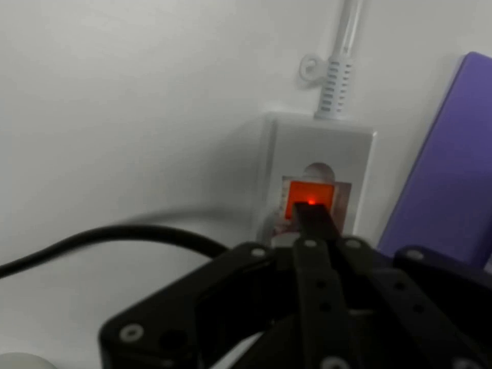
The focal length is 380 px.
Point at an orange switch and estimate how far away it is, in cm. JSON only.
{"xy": [308, 192], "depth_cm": 17.8}
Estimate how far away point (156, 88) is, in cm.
19.8
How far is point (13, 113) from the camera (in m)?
0.199
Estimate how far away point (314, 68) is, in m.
0.196
